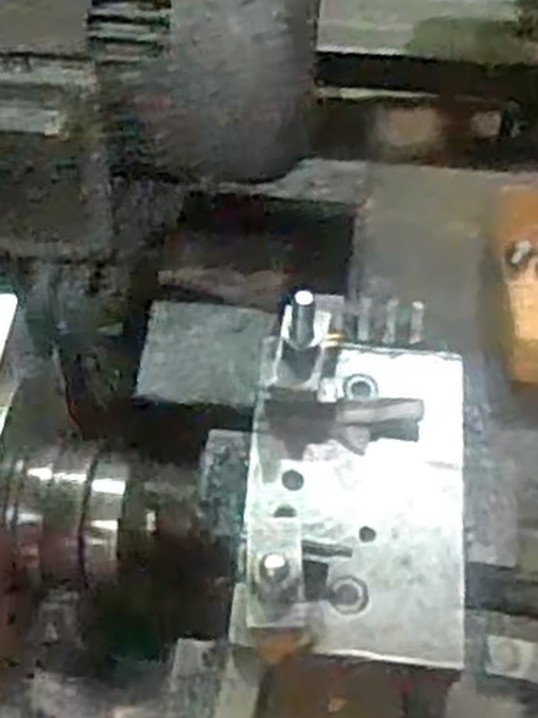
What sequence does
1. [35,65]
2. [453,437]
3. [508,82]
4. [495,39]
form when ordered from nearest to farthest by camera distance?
[453,437] → [35,65] → [495,39] → [508,82]

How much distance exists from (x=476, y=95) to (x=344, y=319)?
39.00 inches

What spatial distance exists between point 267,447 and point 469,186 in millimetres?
407

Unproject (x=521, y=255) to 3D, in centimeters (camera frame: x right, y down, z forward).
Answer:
(20.3, -8.4, 85.6)

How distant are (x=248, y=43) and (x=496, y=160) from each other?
0.97 m

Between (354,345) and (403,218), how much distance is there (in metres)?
0.31

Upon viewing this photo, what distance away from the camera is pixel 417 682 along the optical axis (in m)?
0.54

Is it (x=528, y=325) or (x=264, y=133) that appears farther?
(x=528, y=325)

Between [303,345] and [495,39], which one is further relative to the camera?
[495,39]

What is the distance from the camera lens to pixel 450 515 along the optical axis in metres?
0.54

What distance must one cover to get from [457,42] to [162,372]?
0.45 metres

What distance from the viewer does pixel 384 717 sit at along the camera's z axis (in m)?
0.52

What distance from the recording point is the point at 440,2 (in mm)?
1034

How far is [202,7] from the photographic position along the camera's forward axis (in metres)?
0.64

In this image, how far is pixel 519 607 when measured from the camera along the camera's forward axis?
2.072ft

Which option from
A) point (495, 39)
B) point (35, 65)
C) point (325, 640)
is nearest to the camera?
point (325, 640)

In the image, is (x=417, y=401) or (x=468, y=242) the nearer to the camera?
(x=417, y=401)

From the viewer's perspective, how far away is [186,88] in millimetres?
660

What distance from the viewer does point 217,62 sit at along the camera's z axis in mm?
651

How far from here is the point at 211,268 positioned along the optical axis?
1.38 m

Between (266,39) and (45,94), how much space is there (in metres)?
0.14

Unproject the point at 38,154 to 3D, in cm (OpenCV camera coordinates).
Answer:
(-15.7, -13.9, 68.5)

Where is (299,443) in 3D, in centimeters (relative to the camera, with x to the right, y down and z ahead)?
(1.6, 4.6, 55.9)
